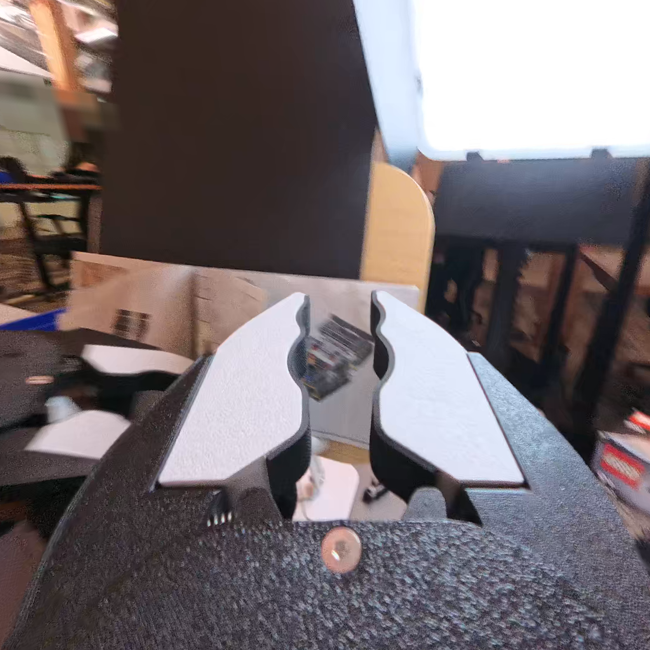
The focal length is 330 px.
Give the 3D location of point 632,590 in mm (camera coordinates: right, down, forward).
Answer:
(45, 39, 47)

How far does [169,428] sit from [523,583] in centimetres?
6.9

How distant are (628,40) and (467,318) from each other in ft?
7.23

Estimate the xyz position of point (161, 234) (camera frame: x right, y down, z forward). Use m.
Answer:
(-0.152, -0.085, 0.317)

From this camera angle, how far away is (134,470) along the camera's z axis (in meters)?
0.07

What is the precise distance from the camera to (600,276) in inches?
54.25

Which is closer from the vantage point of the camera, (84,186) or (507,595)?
(507,595)

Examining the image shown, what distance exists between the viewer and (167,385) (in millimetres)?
222

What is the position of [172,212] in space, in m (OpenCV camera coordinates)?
(-0.140, -0.104, 0.311)

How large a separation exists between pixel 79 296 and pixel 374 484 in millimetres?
388

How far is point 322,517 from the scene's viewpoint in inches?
14.99

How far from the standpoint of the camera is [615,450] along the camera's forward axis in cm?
28.9

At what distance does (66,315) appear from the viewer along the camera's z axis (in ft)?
1.16

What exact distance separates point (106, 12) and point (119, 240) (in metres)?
4.59

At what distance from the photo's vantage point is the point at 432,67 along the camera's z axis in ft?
0.83

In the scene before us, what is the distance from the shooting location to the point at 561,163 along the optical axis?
0.920ft

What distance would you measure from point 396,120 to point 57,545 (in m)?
0.30

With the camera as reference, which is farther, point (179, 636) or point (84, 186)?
point (84, 186)

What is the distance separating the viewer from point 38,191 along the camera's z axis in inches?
107.44

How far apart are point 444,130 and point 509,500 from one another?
329mm
